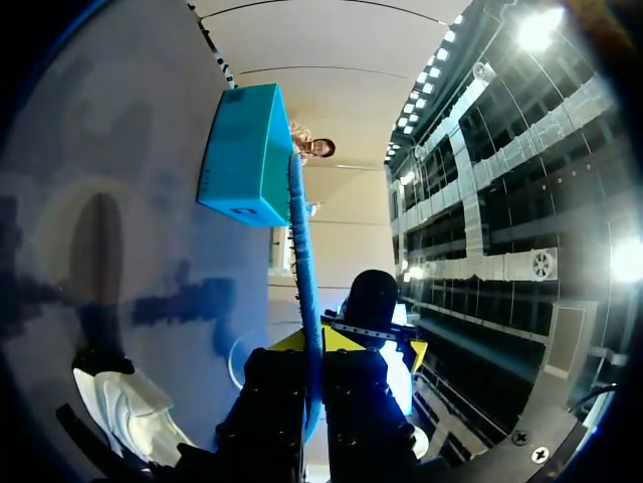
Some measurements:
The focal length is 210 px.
What depth would a depth sensor at the camera report for the spot at pixel [147, 331]?
approx. 0.22 m

which is deeper the spot at pixel [361, 226] or the spot at pixel [468, 290]
the spot at pixel [468, 290]

Distance of the spot at pixel [437, 279] from the lens?
approx. 4.83 m

Tell me the distance between the camera and the spot at pixel [195, 345].
approx. 0.36 m

How far from the spot at pixel [361, 226] is the spot at pixel [195, 345]?
approx. 2.38 m

Where along the depth axis is the spot at pixel [293, 315], counting from the camera?
approx. 2.20 m

Depth reading at the spot at pixel [151, 287]?
approx. 0.24 m

